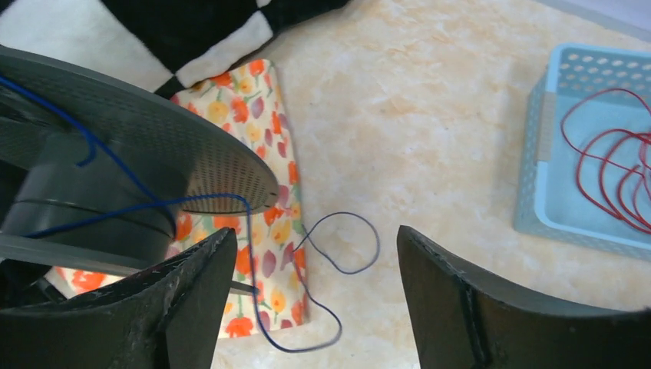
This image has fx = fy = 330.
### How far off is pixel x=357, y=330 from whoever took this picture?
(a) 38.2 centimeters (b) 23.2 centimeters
(a)

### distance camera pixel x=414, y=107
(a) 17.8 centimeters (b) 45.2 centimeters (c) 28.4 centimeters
(b)

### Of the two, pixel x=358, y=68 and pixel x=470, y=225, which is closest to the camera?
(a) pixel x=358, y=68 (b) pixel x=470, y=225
(b)

